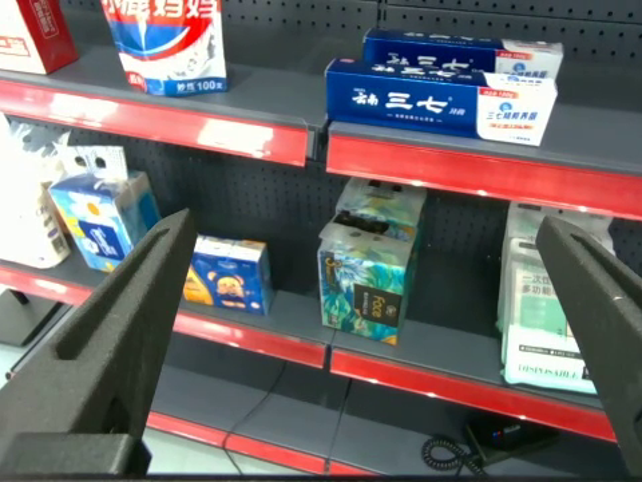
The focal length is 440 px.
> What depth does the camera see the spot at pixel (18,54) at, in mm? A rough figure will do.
576
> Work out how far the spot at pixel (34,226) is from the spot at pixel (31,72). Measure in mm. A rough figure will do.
349
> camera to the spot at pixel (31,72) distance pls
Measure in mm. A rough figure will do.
586
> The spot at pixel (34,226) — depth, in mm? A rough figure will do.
831
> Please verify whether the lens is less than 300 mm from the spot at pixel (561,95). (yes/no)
no
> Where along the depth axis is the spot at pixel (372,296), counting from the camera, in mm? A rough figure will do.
673
